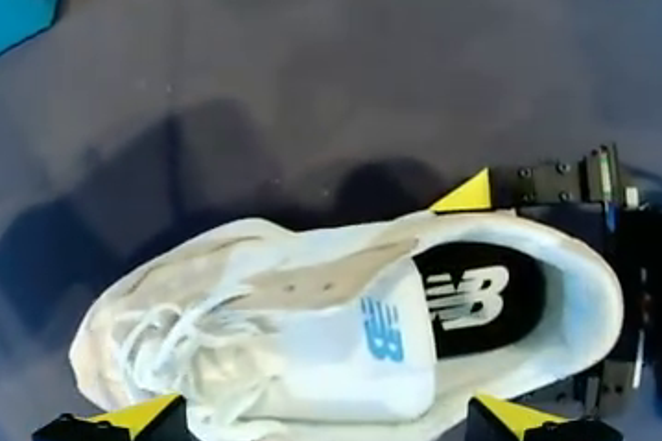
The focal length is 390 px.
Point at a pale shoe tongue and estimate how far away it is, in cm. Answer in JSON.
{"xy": [354, 362], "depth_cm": 14.7}
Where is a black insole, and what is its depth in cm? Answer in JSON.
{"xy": [485, 288], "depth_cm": 19.1}
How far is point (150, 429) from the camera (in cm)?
8.4
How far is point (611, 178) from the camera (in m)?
0.15
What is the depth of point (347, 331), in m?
0.15
